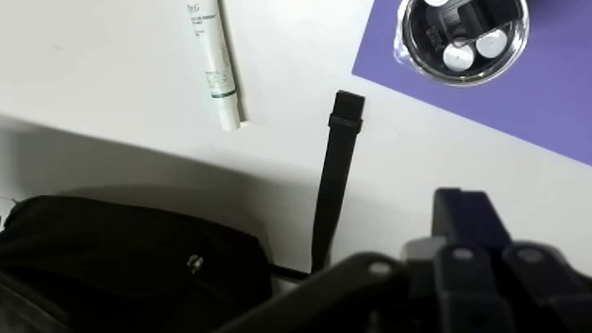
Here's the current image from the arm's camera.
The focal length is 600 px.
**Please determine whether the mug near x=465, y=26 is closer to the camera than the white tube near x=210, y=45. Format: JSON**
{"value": true}

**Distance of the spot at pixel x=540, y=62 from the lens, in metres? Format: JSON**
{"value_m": 0.475}

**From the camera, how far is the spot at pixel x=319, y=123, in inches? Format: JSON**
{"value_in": 22.3}

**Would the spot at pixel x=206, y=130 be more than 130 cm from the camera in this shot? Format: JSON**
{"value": false}

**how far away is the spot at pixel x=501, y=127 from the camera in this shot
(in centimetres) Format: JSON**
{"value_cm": 51.2}

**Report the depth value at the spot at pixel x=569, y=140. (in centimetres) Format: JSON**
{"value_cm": 49.8}

